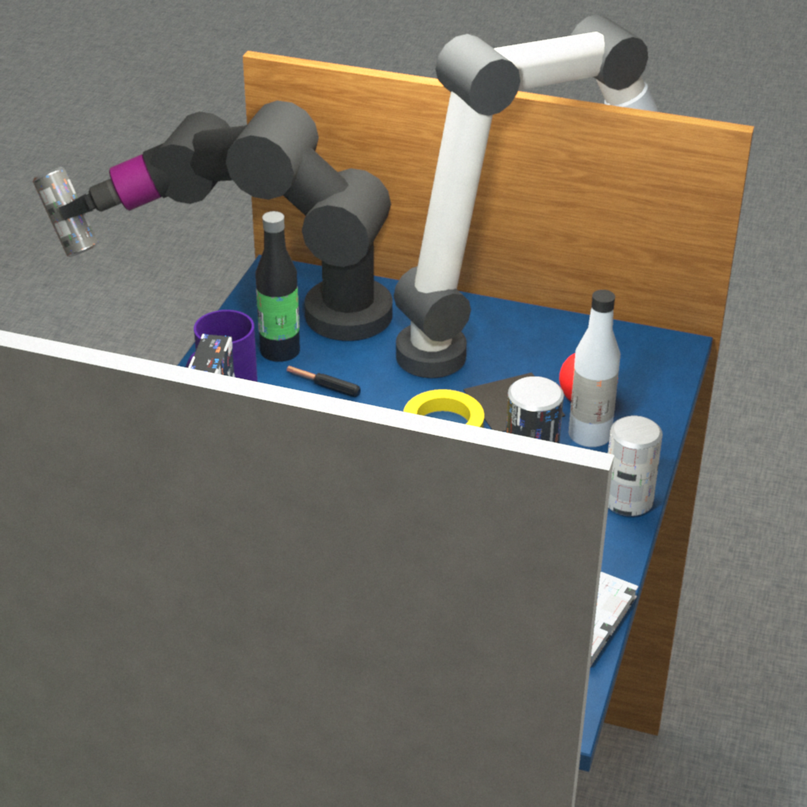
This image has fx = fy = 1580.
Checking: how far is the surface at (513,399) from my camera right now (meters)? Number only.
2.10

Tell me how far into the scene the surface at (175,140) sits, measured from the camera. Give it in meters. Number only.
2.41

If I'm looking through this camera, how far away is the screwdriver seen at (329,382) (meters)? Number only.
2.28

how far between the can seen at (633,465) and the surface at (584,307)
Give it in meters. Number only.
0.49

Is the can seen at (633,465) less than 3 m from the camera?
yes

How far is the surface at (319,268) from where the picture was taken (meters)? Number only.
2.55

